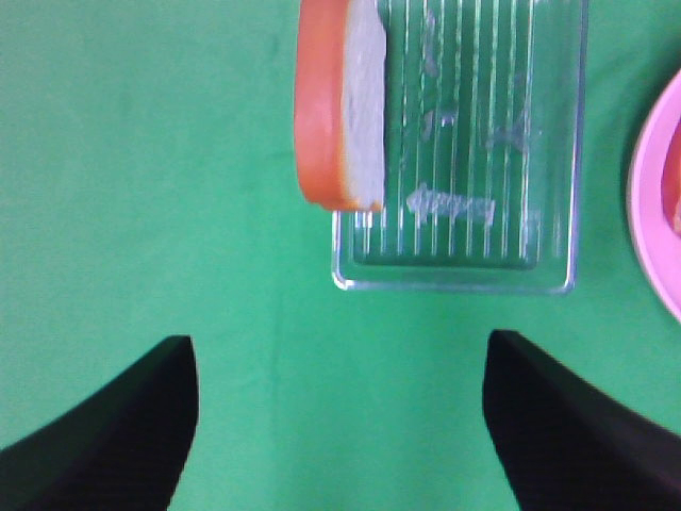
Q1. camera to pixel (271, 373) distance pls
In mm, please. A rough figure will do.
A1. Close to 358mm.

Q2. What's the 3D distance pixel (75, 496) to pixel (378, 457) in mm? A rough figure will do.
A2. It comes to 316mm.

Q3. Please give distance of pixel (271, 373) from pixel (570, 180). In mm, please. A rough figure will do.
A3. ~231mm

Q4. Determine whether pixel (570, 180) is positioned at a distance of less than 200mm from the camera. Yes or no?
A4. No

